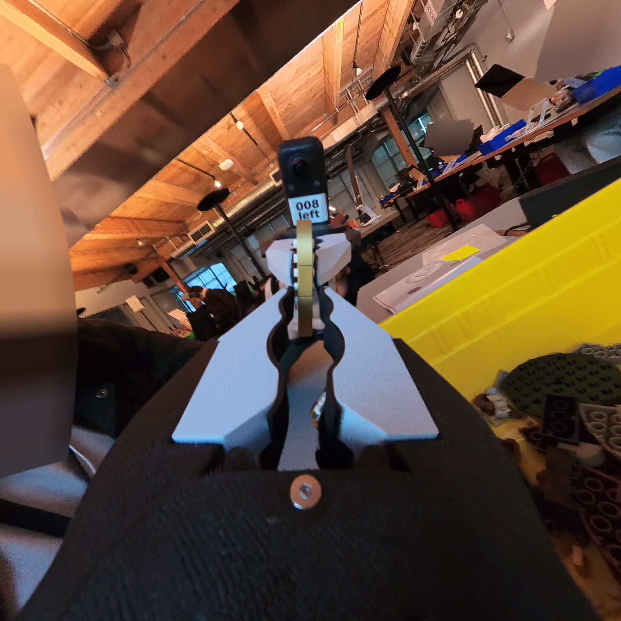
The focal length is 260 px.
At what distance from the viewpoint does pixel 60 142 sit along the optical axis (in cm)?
266.9

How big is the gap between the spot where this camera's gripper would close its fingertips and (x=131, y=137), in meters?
3.60

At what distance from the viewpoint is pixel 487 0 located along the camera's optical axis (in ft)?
14.81

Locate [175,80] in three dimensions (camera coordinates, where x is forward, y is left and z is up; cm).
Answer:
(250.9, 130.4, 221.3)

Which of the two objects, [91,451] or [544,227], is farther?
[91,451]

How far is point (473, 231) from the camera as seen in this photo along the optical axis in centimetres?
64.7

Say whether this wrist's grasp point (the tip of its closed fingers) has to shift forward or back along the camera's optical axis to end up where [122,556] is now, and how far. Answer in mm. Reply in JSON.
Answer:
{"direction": "back", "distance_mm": 111}

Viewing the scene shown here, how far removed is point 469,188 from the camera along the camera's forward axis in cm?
367.1

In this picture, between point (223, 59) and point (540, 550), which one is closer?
point (540, 550)

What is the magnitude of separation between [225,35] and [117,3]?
87.2cm

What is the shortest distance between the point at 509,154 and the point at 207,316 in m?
3.24

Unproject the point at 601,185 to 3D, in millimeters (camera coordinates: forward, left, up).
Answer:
(377, -421, 180)

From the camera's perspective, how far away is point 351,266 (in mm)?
249

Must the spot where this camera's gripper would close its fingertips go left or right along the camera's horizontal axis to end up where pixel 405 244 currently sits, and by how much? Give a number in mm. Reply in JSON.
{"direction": "right", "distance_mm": 1679}

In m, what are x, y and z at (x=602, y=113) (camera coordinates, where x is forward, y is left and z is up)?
(1.551, -1.735, 1.173)

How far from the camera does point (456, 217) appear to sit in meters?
3.85

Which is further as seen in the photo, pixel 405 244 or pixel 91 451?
pixel 405 244

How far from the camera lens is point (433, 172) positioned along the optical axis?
12.625 ft

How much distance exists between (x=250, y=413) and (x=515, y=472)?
0.06 m

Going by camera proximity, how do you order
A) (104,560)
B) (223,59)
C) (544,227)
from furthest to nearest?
1. (223,59)
2. (544,227)
3. (104,560)

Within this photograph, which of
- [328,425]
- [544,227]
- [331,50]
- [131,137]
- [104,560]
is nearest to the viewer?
[104,560]

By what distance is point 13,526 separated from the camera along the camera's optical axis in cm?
24.8

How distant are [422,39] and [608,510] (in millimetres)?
6330

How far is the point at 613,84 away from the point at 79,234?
461.8 cm

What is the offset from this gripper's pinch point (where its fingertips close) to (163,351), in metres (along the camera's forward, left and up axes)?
(0.287, 0.248, -0.083)

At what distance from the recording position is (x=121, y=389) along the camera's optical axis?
0.37 metres

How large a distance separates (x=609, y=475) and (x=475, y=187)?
15.052ft
